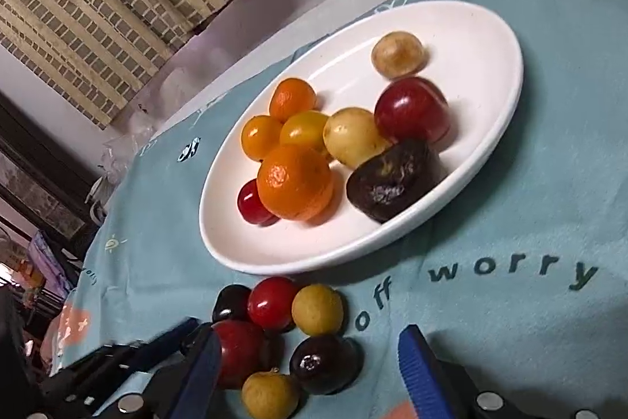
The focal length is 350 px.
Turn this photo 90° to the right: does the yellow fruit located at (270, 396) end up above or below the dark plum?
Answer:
above
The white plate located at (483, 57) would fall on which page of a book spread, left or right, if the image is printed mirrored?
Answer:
left
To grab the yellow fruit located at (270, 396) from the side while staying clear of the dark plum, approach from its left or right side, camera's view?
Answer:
left
